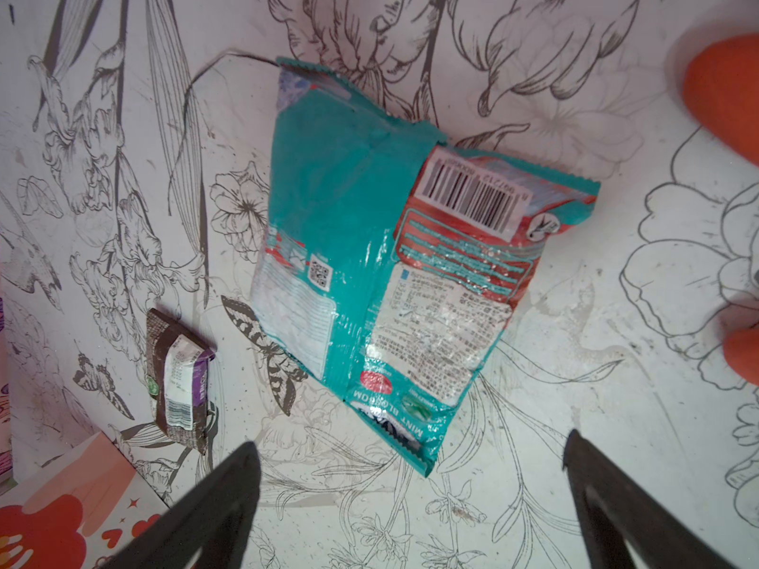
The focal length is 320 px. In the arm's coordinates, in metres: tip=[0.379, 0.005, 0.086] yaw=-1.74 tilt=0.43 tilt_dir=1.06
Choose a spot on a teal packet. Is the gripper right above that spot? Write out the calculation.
Teal packet: pixel (409, 228)
Going straight down, the gripper lands at: (457, 359)
Error right in the image ≈ -0.017 m
Error up in the image ≈ 0.056 m
Image right, in the arm's axes = (cos(yaw), sin(yaw)) = (cos(-1.74), sin(-1.74)) = (-0.168, -0.986)
Image up, in the arm's axes = (-sin(yaw), cos(yaw)) = (0.986, -0.168)
Move = error right · image right + error up · image up = -0.017 · (-0.168, -0.986) + 0.056 · (0.986, -0.168) = (0.058, 0.007) m
Goal = tip + move = (0.379, 0.005) + (0.058, 0.007) = (0.437, 0.012) m
Length of the move = √(0.058² + 0.007²) = 0.058 m
Lined up (within 0.02 m)? 0.058 ≥ 0.02, so no
